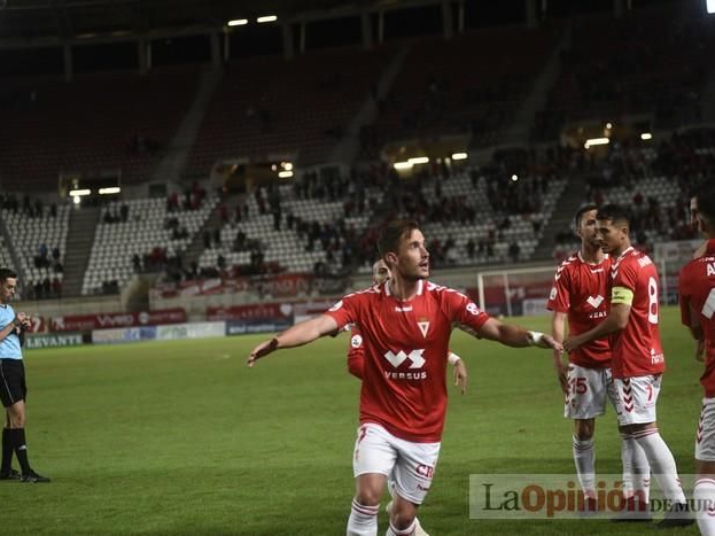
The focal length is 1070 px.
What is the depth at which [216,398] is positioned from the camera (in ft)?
70.7

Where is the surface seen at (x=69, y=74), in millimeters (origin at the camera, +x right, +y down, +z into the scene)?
(-19310, -13003, 71867)

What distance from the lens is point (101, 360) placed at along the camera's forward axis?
35235 mm

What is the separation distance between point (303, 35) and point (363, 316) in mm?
65567

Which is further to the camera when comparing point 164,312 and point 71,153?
point 71,153

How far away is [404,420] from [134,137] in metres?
62.3

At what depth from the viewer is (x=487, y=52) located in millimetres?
65180

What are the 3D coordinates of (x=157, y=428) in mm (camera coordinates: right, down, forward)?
(-3233, 2601, 17343)

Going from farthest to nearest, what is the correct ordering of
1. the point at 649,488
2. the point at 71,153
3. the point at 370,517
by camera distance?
the point at 71,153 > the point at 649,488 > the point at 370,517

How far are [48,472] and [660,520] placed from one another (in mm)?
7960

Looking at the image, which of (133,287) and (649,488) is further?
(133,287)

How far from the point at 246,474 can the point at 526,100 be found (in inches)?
1977

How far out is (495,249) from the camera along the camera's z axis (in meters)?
49.7

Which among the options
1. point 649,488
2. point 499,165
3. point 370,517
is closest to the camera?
point 370,517

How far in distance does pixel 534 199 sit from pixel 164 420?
3654cm

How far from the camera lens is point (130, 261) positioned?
56.3 meters

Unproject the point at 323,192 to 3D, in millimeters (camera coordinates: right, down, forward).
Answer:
(-1855, -4082, 57644)

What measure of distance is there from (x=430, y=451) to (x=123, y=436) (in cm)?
1050

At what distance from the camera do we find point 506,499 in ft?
32.5

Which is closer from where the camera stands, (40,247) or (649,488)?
(649,488)

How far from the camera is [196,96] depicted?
2747 inches

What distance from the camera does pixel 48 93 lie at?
70501mm

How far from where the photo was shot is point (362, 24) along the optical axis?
69.4 meters
